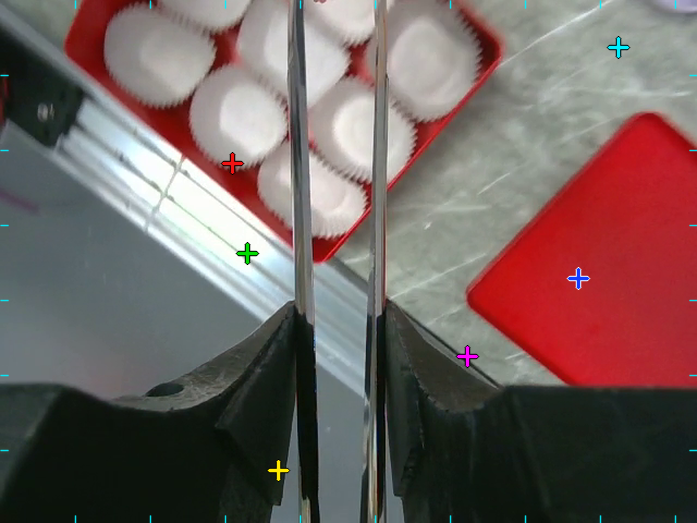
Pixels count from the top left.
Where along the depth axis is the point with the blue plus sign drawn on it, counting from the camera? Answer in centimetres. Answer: About 35.3 cm
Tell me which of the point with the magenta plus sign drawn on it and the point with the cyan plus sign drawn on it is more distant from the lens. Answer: The point with the magenta plus sign drawn on it
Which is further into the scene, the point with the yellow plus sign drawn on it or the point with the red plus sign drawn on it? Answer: The point with the red plus sign drawn on it
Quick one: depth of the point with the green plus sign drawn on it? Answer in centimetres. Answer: About 40.0 cm
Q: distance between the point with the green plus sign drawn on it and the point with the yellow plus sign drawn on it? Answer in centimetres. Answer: About 32.4 cm
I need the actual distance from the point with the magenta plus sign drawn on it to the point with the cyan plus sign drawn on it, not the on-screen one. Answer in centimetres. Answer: About 26.9 cm
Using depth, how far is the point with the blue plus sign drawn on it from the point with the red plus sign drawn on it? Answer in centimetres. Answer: About 30.1 cm
